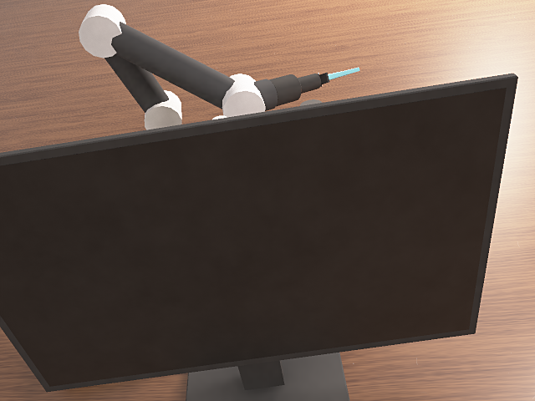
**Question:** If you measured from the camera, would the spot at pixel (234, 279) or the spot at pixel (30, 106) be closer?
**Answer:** the spot at pixel (234, 279)

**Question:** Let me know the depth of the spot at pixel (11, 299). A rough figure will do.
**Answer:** approximately 531 millimeters

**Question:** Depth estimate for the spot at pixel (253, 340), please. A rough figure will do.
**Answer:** approximately 594 millimeters

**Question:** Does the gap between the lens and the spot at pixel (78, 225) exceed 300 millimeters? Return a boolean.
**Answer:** true

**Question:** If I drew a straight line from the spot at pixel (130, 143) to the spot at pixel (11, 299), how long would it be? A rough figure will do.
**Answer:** approximately 245 millimeters

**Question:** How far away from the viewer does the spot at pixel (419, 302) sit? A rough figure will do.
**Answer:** approximately 571 millimeters

